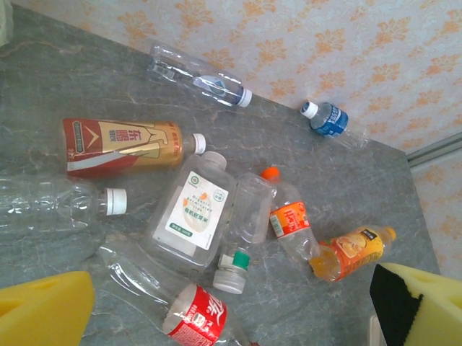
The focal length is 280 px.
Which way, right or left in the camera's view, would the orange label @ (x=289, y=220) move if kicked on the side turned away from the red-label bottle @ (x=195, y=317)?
Left.

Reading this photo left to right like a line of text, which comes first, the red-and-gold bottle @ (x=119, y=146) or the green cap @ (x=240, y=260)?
The red-and-gold bottle.

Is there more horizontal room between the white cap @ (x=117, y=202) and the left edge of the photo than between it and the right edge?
No.

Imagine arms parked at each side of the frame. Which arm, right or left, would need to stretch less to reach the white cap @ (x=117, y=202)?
Left.

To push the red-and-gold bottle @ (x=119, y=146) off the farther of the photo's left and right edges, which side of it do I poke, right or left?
Left.

